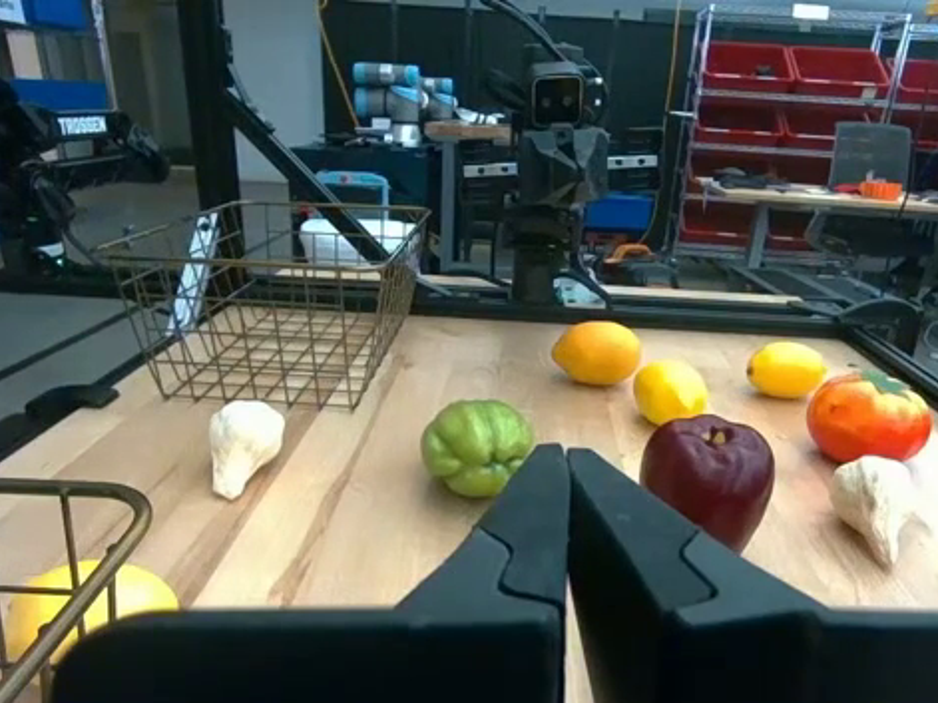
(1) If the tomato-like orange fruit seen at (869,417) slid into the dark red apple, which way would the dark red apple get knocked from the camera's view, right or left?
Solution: Left.
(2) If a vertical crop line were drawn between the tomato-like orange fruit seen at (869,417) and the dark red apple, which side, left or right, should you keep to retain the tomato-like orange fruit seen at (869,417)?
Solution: Right.
